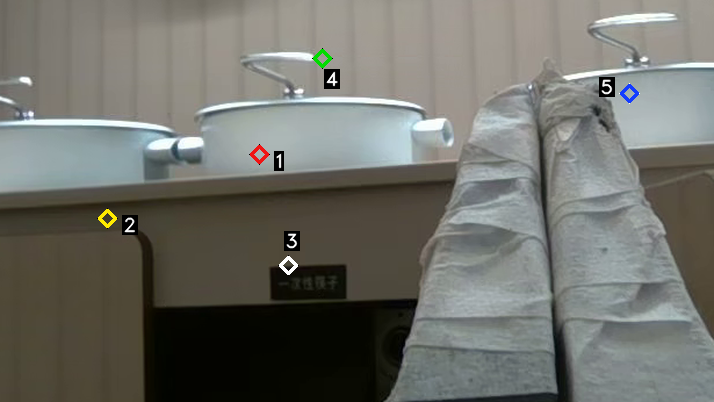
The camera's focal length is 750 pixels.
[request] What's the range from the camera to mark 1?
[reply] About 39.6 inches.
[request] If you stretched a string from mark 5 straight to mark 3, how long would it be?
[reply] About 17.4 inches.
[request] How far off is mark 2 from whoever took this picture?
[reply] About 28.9 inches.
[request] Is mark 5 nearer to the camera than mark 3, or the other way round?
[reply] Mark 3.
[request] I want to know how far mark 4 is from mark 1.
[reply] About 17.0 inches.
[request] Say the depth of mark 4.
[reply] About 54.6 inches.
